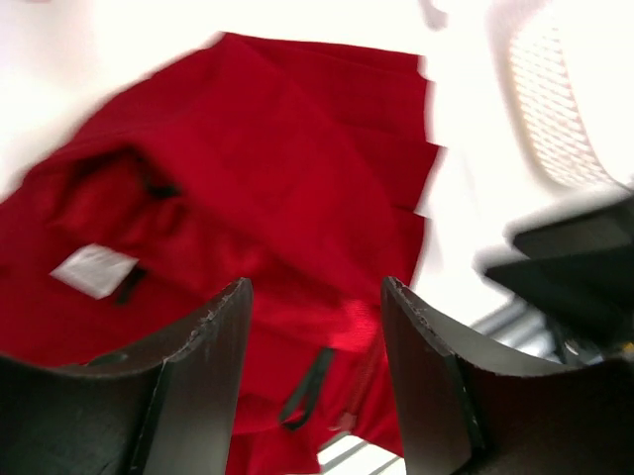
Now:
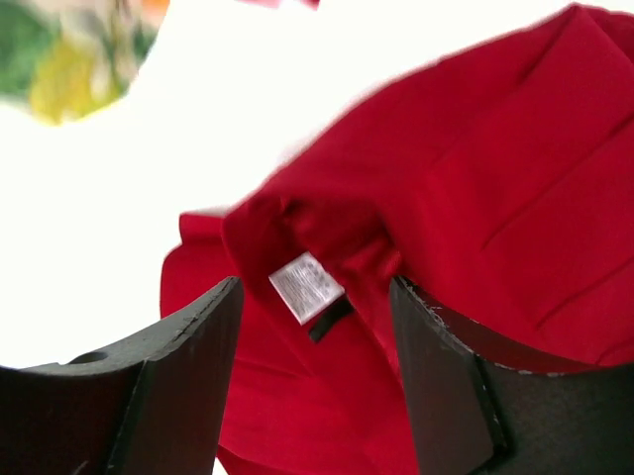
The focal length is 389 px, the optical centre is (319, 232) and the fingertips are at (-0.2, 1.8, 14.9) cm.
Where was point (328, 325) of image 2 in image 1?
[130, 290]
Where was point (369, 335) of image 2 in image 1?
[174, 286]
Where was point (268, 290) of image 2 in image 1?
[55, 282]
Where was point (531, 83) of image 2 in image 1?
[221, 76]
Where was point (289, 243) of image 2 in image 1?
[67, 241]
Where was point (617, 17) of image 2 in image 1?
[248, 37]
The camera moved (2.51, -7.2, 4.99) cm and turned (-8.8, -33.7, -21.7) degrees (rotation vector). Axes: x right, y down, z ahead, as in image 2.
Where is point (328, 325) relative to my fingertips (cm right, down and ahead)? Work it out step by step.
In image 1: (130, 290)
Lens distortion: small
Without the rotation = (130, 290) rotated by (8.8, 33.7, 21.7) degrees = (372, 202)
Parallax in y = 202 - 325 = -123 px
Pixels from centre = 202 - 232 = -30 px
Depth = (focal length · move down - pixels from centre · move ahead) / parallax = (389 · (-7.2) - (-30) · 4.99) / (-123) = (-2800.8 - (-149.7)) / (-123) = -2651.1 / (-123) = 21.6 cm
Right of the camera = (x - centre x) · depth / focal length = (328 - 319) · 21.6 / 389 = 0.5 cm
Down from the camera = (y - centre y) · depth / focal length = (325 - 232) · 21.6 / 389 = 5.2 cm
Offset = (right, down, depth) - fingertips = (0.5, 5.2, 21.6) - (-0.2, 1.8, 14.9) = (0.7, 3.4, 6.7) cm
Would the fingertips close on that exact spot? no
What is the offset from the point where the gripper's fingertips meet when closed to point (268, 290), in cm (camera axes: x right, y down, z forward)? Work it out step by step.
In image 1: (55, 282)
Lens distortion: small
Without the rotation = (55, 282) rotated by (8.8, 33.7, 21.7) degrees = (322, 173)
Parallax in y = 173 - 290 = -117 px
Pixels from centre = 173 - 232 = -59 px
Depth = (focal length · move down - pixels from centre · move ahead) / parallax = (389 · (-7.2) - (-59) · 4.99) / (-117) = (-2800.8 - (-294.41)) / (-117) = -2506.39 / (-117) = 21.4 cm
Right of the camera = (x - centre x) · depth / focal length = (268 - 319) · 21.4 / 389 = -2.8 cm
Down from the camera = (y - centre y) · depth / focal length = (290 - 232) · 21.4 / 389 = 3.2 cm
Offset = (right, down, depth) - fingertips = (-2.8, 3.2, 21.4) - (-0.2, 1.8, 14.9) = (-2.6, 1.4, 6.5) cm
Would the fingertips close on that exact spot? no
